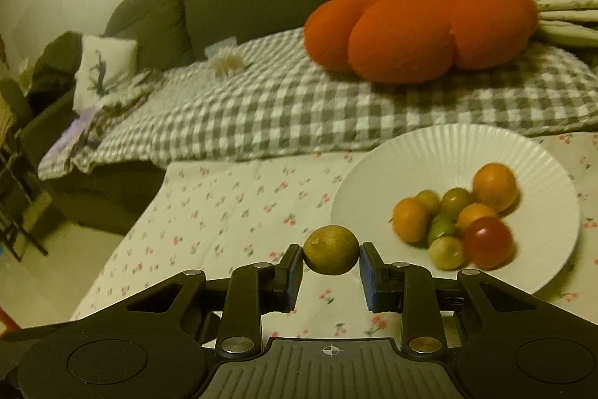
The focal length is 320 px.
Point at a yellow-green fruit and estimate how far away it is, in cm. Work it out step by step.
Pixel: (332, 248)
Edge pixels: (330, 225), (330, 274)
Size in pixels = 274 - 225 = 49 px
Real size ~ 2.1 cm
Depth = focal length * real size / size in pixels = 320 * 2.1 / 49 = 13.7 cm
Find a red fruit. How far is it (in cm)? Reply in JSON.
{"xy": [487, 238], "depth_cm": 20.1}
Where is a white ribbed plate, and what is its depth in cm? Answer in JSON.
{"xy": [440, 159], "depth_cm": 31.3}
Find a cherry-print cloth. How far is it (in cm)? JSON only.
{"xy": [216, 217], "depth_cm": 38.3}
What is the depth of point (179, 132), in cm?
50.6
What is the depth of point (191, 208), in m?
0.413
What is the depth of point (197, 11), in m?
0.940
